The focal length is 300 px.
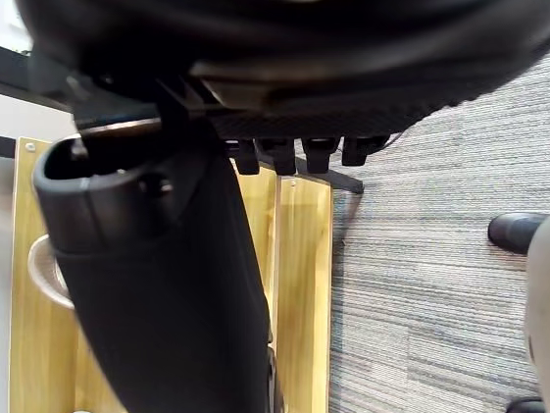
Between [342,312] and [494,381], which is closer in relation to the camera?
[494,381]

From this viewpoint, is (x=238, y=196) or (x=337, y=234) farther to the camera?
(x=337, y=234)

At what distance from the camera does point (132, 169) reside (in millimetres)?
46

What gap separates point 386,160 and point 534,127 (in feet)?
0.795

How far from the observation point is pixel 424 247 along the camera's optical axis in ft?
1.848

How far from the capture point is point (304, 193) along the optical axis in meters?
0.586

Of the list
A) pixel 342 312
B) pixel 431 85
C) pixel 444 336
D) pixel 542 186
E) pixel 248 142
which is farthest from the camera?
pixel 342 312

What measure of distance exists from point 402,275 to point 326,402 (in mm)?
288

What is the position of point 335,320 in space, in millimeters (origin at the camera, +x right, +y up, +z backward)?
(139, -259, -665)

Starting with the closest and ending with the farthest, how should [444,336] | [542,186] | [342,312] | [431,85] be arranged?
1. [431,85]
2. [542,186]
3. [444,336]
4. [342,312]

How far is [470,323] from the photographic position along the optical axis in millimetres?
509

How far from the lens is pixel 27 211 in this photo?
379mm

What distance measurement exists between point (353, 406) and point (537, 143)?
24.07 inches

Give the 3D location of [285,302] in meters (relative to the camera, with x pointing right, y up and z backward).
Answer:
(0.023, -0.198, -0.606)

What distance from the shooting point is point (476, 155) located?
521 millimetres

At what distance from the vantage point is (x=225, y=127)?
62mm

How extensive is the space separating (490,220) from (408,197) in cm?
14.2

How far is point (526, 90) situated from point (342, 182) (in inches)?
13.30

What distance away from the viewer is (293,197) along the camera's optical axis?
592mm

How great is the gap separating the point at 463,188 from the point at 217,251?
593 mm

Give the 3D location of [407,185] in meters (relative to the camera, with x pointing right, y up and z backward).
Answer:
(0.267, 0.041, -0.589)

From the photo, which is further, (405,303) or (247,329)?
(405,303)

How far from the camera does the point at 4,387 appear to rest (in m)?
0.369
